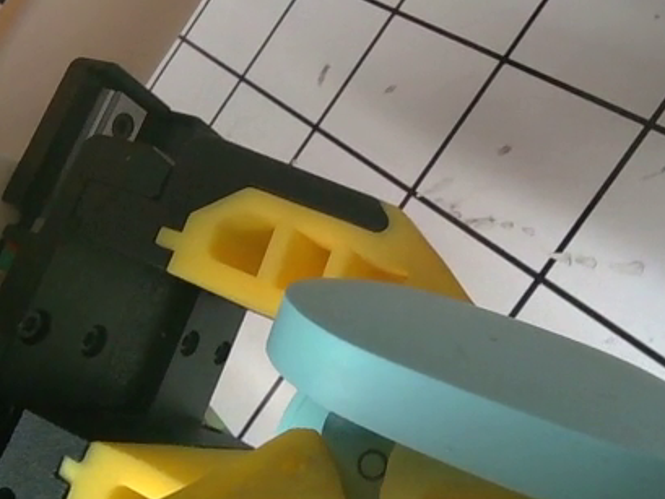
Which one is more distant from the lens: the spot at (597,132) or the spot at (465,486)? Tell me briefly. The spot at (597,132) is more distant.
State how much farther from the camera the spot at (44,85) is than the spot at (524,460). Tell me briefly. 53.7cm behind.
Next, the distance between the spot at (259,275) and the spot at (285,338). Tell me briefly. approx 3.0cm
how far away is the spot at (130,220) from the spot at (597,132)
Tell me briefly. That's roughly 30.2cm.
